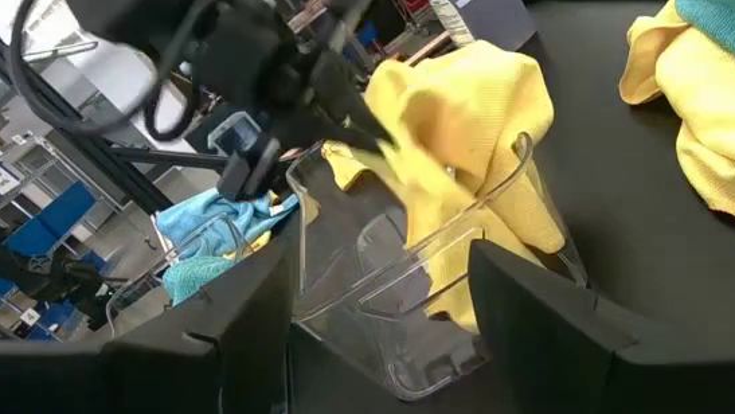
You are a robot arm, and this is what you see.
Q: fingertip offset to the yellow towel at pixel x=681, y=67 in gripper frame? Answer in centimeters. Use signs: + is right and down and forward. (+22.3, -2.4, +21.0)
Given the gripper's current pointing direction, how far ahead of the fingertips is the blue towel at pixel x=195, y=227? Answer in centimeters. 29.3
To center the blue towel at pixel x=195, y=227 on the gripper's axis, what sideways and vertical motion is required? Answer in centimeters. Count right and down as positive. (-15.9, +14.2)
